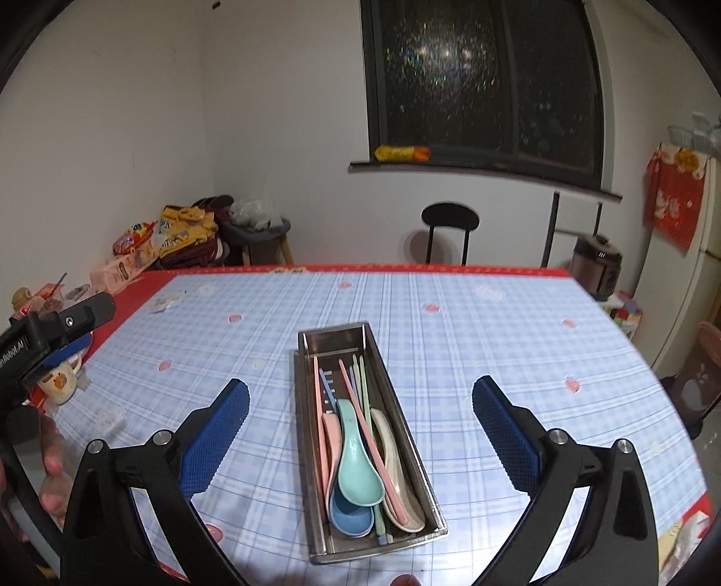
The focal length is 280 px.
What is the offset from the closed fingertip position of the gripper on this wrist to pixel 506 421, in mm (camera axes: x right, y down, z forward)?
(47, 3, -54)

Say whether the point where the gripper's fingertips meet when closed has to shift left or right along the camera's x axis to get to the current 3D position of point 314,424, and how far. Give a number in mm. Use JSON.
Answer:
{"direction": "left", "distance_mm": 45}

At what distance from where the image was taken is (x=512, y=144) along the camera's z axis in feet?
3.692

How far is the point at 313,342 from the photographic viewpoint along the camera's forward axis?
1.231ft

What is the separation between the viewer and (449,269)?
60.9cm

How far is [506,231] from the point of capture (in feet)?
4.118

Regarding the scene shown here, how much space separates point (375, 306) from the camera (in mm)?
494

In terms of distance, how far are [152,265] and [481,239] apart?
147.2cm

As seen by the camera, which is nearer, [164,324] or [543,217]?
[164,324]

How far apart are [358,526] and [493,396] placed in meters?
0.171

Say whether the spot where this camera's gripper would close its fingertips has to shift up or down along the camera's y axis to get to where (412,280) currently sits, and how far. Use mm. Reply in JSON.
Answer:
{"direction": "up", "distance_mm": 77}

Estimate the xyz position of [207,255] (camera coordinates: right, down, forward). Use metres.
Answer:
(-0.540, -0.157, 0.882)

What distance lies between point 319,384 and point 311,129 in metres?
1.211

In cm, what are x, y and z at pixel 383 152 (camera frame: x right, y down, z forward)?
(11.2, -67.2, 114.1)

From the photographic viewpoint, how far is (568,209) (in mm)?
1125

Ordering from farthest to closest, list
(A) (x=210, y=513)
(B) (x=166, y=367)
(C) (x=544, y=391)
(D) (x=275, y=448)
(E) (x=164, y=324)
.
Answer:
(E) (x=164, y=324) → (B) (x=166, y=367) → (C) (x=544, y=391) → (D) (x=275, y=448) → (A) (x=210, y=513)

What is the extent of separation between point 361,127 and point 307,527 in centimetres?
135.2

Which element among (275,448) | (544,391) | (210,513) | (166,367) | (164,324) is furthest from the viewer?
(164,324)

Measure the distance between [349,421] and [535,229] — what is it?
4.718 feet

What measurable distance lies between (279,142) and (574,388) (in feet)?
4.652

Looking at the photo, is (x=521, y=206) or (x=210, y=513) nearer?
(x=210, y=513)

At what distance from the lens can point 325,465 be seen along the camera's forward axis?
0.698 ft

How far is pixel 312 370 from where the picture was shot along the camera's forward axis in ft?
1.136

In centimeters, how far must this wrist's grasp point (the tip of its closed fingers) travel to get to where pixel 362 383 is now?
19.8

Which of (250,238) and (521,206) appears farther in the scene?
(521,206)

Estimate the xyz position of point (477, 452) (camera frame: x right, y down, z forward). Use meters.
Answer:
(0.124, 0.159, 0.239)

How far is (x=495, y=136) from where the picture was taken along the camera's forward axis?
1.123 metres
